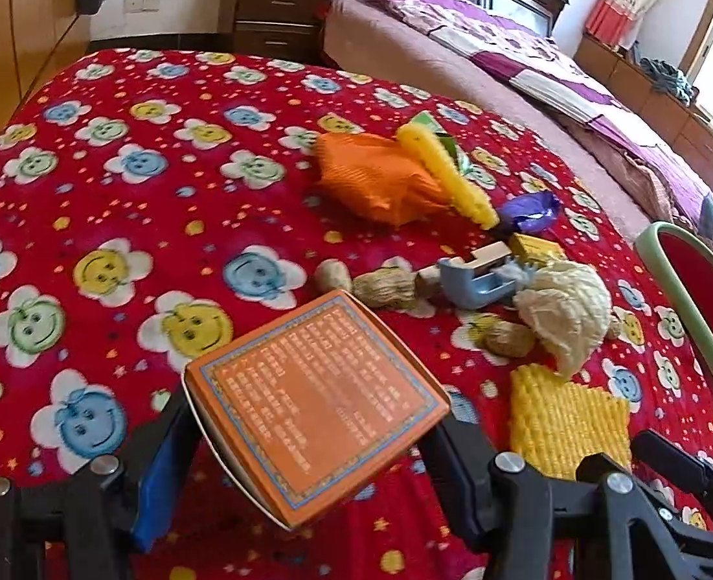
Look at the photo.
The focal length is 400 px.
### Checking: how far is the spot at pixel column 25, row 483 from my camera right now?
4 inches

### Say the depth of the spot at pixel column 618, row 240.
13 inches

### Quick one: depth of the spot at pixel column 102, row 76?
11 inches

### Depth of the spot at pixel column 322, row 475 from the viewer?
3 inches

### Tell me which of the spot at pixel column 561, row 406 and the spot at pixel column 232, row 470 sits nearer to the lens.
The spot at pixel column 232, row 470

